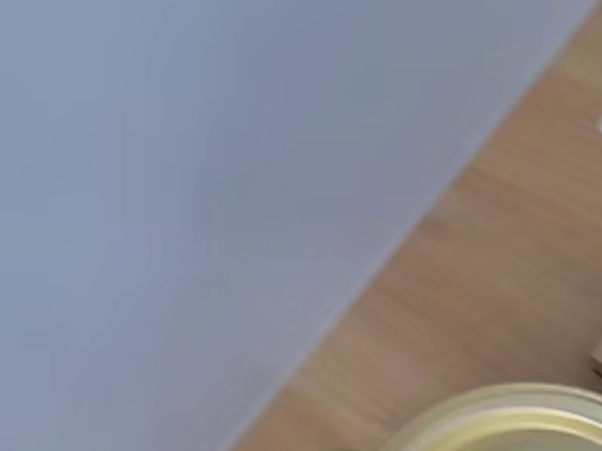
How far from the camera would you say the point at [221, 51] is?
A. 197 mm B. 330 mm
B
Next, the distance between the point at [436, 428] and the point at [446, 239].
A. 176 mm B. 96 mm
A
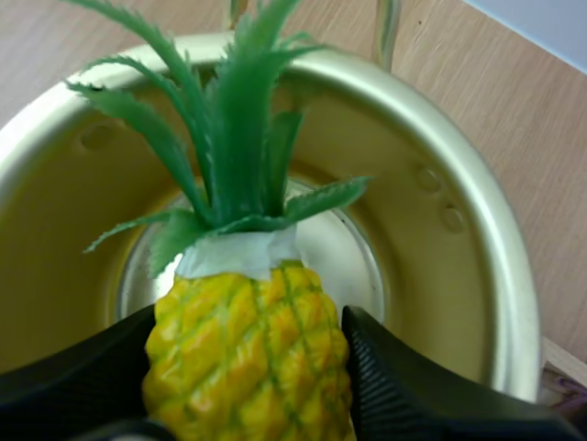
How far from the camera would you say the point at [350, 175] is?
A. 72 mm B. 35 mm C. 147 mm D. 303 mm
C
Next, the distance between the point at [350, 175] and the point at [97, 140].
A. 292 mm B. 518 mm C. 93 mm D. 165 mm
C
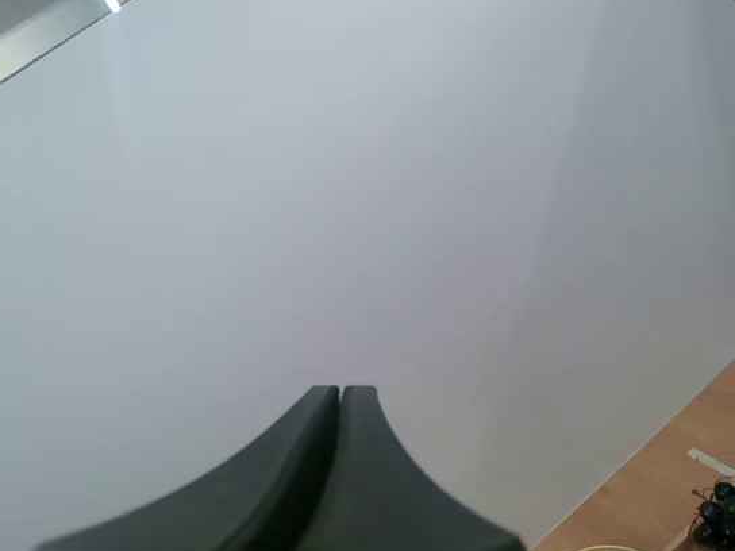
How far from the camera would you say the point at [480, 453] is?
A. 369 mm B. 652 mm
B
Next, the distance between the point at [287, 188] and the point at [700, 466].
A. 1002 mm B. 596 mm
B
